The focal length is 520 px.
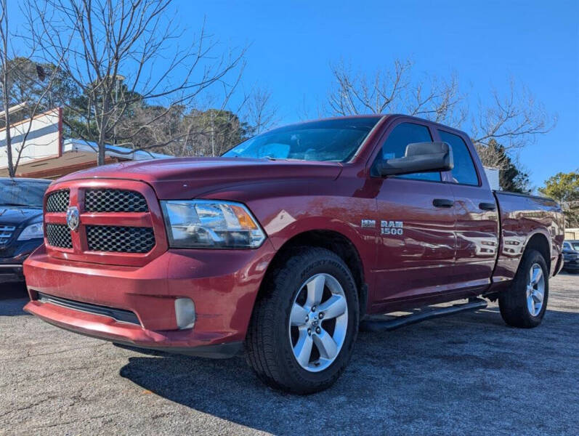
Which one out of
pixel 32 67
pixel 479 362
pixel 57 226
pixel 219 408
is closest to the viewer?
pixel 219 408

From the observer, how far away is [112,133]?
408 inches

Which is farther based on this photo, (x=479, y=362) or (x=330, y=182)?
(x=479, y=362)

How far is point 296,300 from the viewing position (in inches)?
116

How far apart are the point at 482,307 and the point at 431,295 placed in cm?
110

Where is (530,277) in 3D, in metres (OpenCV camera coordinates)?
(2.50, 0.62, 5.35)

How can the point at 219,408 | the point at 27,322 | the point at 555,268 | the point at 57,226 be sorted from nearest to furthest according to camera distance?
the point at 219,408, the point at 57,226, the point at 27,322, the point at 555,268

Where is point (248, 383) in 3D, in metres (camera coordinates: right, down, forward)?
(-0.24, 0.99, 3.09)

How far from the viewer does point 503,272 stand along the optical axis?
493cm

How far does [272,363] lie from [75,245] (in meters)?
1.29

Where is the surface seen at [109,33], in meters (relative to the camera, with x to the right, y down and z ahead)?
(-3.08, -3.14, 8.80)

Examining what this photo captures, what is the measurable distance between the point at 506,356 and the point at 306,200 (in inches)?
88.2

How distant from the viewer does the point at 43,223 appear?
11.1 feet

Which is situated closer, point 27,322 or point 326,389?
point 326,389

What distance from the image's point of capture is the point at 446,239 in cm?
401

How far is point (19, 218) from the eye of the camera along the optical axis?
6.12 m

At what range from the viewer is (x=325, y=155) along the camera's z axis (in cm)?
372

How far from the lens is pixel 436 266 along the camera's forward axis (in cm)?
394

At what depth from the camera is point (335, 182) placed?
3199mm

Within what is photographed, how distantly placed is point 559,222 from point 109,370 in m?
5.20

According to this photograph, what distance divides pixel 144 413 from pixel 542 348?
338cm

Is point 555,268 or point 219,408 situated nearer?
point 219,408

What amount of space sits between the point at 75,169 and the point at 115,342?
17326mm
